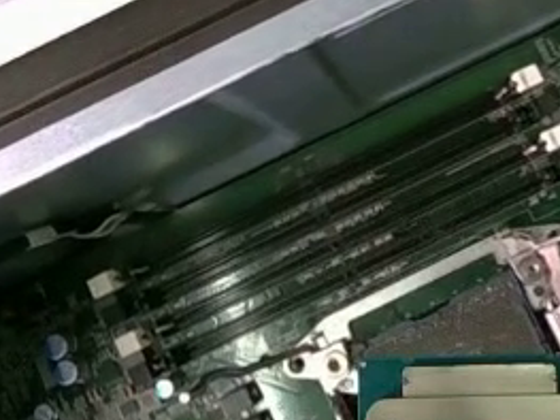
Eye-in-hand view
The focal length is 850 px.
I'd like the distance from the camera to the point at (439, 348).
Answer: 0.270m
I'd like the distance from the camera to the point at (205, 9).
Answer: 0.135m
I'd like the distance from the camera to the point at (343, 207).
Answer: 0.279m
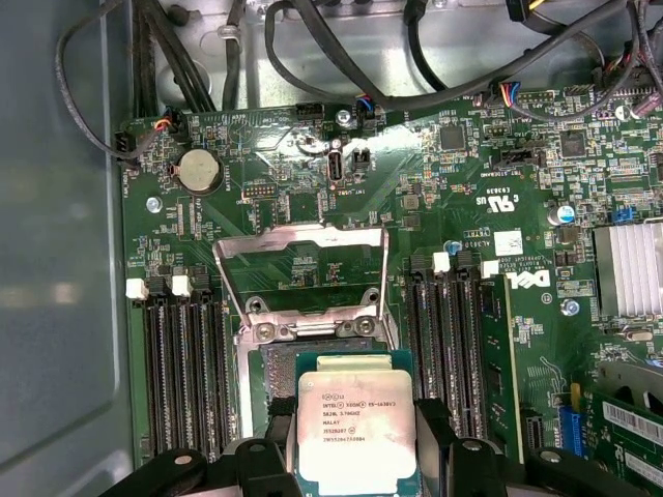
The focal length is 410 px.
I'd like the distance from the camera to the point at (450, 440).
Answer: 0.107m
I'd like the distance from the camera to the point at (195, 71).
Answer: 0.212m
I'd like the distance from the camera to the point at (181, 322).
Answer: 0.191m
